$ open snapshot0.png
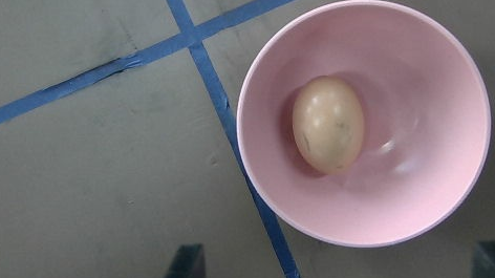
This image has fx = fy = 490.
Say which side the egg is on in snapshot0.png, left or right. right
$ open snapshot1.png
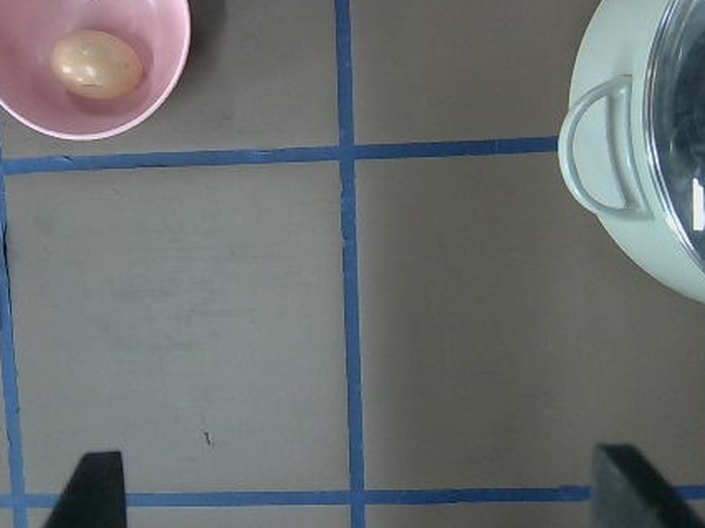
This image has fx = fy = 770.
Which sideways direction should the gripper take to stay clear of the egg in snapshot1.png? right
